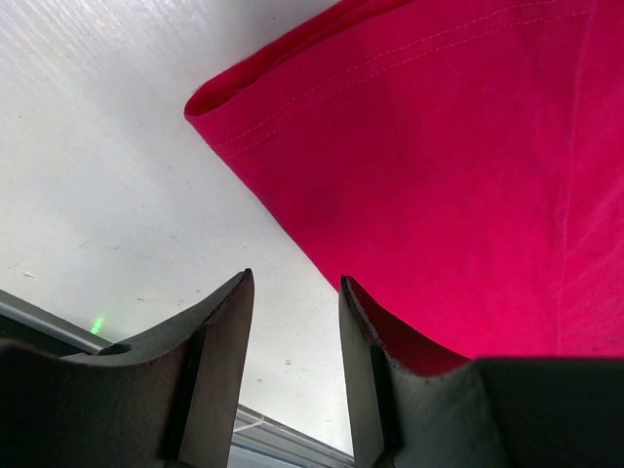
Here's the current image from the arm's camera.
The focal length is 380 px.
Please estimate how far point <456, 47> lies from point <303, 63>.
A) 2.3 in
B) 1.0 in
A)
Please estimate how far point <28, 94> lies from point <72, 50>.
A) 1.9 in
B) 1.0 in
B)
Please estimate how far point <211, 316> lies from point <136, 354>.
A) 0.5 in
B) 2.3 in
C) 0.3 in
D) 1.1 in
D)
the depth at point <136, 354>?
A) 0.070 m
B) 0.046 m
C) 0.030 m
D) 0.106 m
A)
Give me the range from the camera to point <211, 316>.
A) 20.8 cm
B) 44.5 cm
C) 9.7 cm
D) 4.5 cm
C)
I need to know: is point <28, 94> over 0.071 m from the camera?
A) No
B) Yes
B)
